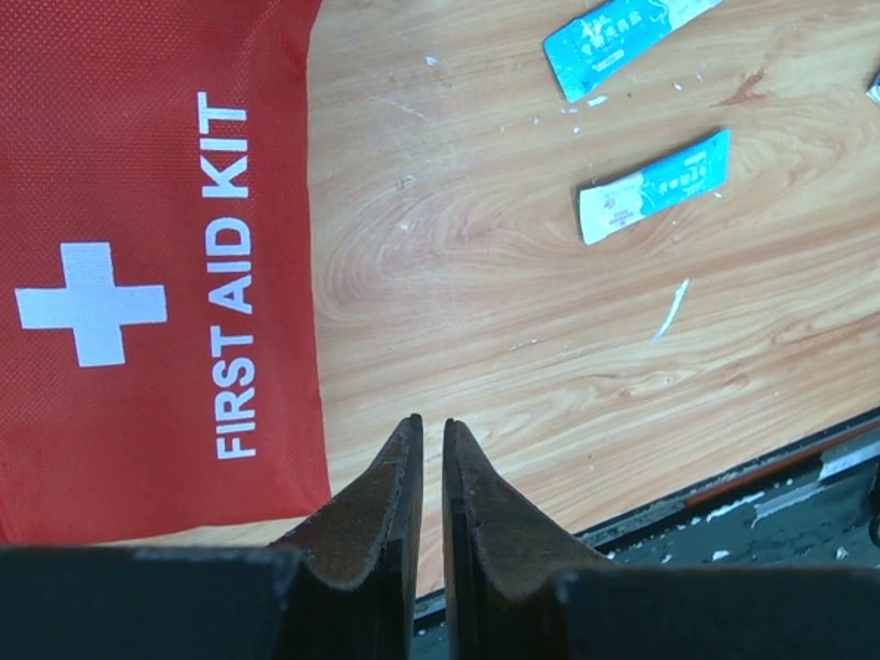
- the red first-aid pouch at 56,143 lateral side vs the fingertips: Left
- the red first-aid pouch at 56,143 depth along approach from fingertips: 58 millimeters
